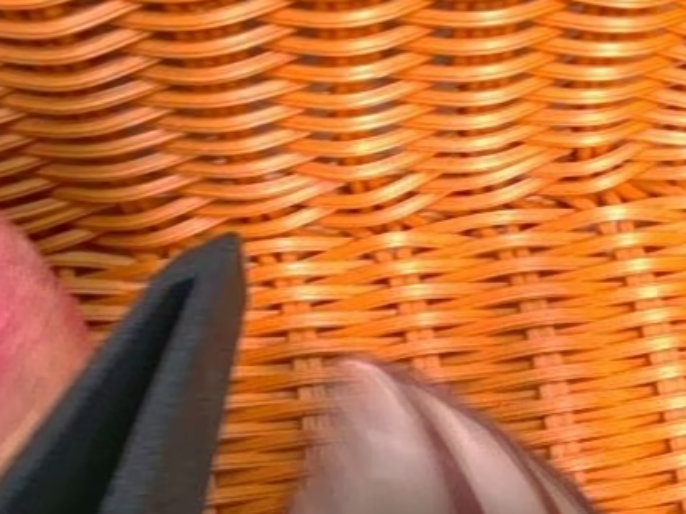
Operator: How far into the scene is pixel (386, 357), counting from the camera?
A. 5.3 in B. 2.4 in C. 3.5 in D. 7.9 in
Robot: D.
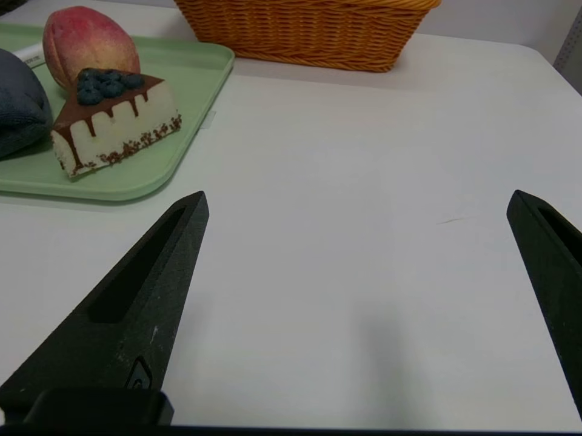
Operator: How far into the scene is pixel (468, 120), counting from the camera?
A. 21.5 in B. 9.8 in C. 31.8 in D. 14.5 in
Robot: D.
